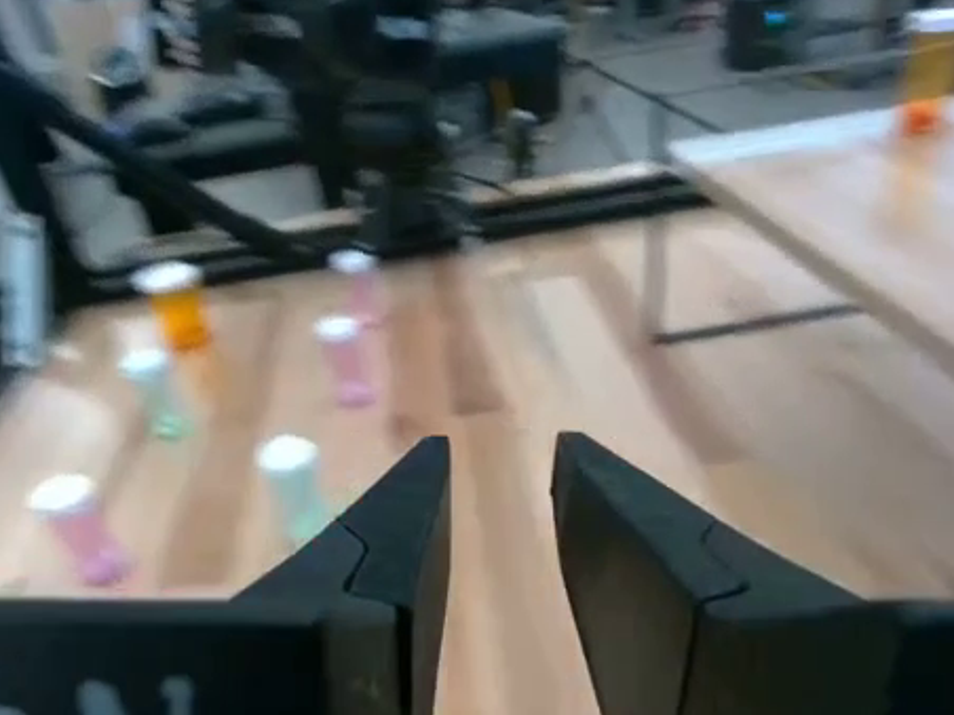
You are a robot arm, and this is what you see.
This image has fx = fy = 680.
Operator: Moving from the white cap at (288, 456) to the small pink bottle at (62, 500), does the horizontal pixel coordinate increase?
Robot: no
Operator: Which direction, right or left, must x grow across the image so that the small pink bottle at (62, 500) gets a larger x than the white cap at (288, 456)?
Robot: left
